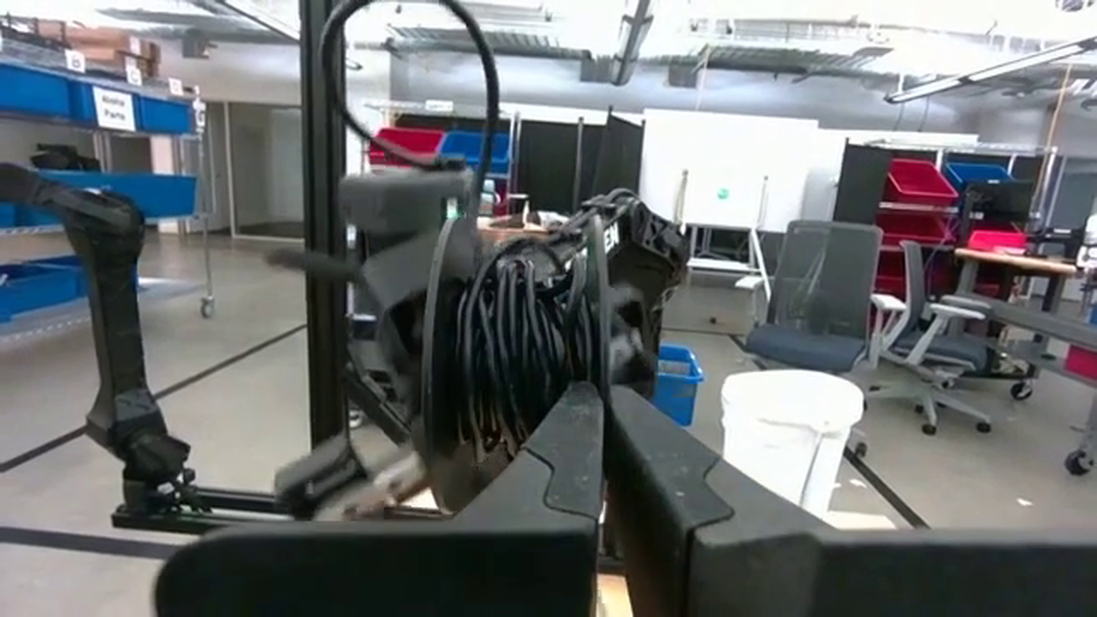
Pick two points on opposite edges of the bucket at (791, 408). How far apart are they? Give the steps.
Physical size ≈ 40.4 cm
Edges: (721, 408), (842, 451)
Apparent size = √((842 − 721)² + (451 − 408)²) = 128 px
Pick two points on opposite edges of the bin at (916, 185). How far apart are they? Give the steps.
Physical size ≈ 44.9 cm
Edges: (887, 179), (949, 184)
Apparent size = √((949 − 887)² + (184 − 179)²) = 62 px
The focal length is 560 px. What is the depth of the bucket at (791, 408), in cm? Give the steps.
Depth = focal length × physical size ÷ apparent size = 560 × 40.4 ÷ 128 = 176.8 cm
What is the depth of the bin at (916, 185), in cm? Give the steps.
Depth = focal length × physical size ÷ apparent size = 560 × 44.9 ÷ 62 = 405.5 cm
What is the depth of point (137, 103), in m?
3.51
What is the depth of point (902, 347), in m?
3.22
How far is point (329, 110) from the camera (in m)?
0.57
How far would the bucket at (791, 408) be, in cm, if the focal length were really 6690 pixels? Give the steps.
Depth = focal length × physical size ÷ apparent size = 6690 × 40.4 ÷ 128 = 2111.5 cm
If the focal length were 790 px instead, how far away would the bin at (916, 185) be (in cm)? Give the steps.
Depth = focal length × physical size ÷ apparent size = 790 × 44.9 ÷ 62 = 572.1 cm
